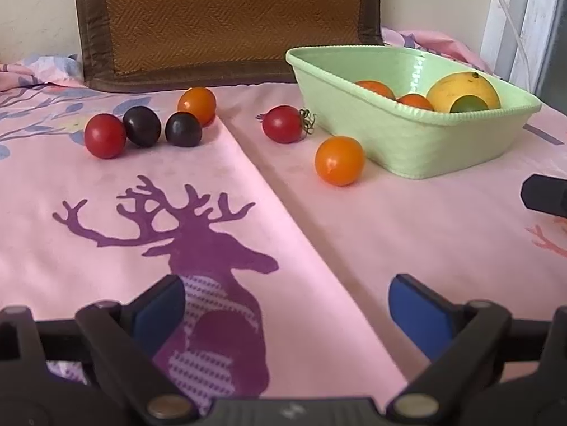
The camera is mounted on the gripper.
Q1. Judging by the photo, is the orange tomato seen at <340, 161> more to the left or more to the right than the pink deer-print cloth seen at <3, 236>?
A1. right

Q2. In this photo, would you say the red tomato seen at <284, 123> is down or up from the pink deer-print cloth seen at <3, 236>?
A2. up

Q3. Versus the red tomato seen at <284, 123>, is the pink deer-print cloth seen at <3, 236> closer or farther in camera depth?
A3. closer

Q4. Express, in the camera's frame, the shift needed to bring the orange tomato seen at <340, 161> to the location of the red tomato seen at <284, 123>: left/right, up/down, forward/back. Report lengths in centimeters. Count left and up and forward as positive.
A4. 3.4, 2.9, 4.5

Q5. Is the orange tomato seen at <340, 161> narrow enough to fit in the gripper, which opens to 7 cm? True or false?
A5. true

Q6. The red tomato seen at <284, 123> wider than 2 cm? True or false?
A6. true

